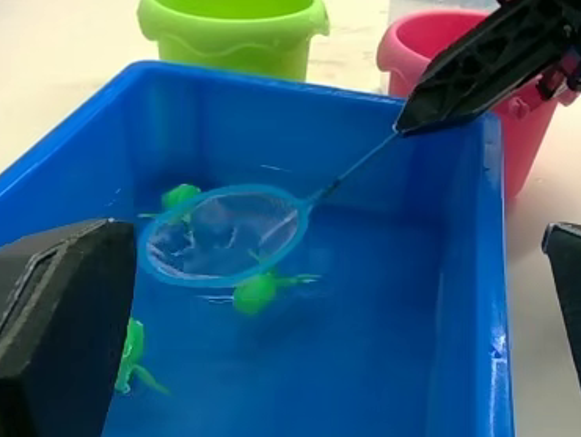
Input: If I'm looking through this camera, how far away is the surface at (453,222)?
Output: About 27.0 cm.
Input: Estimate how far from the lens the surface at (209,40) is.
Output: About 34.9 cm.
Input: the surface at (319,313) vs the surface at (120,99), which is further away
Output: The surface at (120,99).
Input: Farther one, the surface at (208,422) or the surface at (73,250)?
Output: The surface at (208,422).
Input: Depth estimate for the surface at (528,195), please.
Output: About 37.7 cm.
